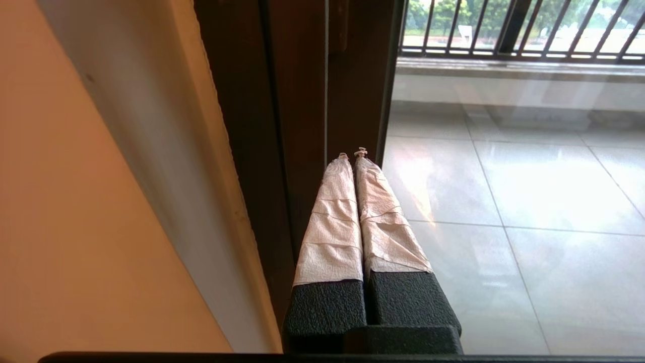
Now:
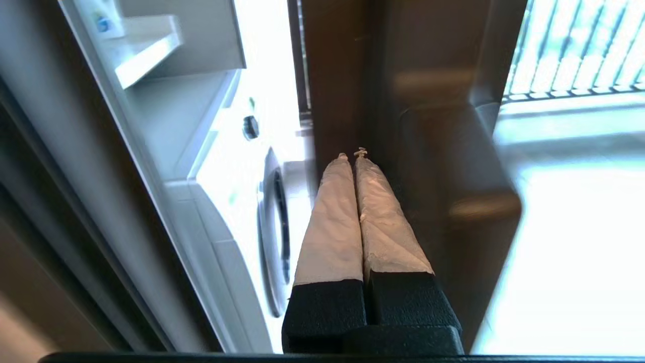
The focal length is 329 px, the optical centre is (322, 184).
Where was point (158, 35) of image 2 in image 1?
out of view
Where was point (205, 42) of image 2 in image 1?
out of view
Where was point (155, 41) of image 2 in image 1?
out of view
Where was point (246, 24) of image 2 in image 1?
out of view
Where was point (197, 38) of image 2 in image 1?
out of view
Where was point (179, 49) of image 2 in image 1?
out of view
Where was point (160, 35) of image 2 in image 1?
out of view
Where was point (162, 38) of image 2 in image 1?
out of view
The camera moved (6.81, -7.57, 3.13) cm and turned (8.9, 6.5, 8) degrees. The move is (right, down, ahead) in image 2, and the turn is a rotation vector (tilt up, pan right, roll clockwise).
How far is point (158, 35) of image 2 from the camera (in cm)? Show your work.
In image 1: out of view, so can't triangulate
Depth by eye ≈ 96.1 cm
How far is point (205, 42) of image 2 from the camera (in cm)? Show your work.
In image 1: out of view, so can't triangulate
Depth by eye ≈ 101.5 cm
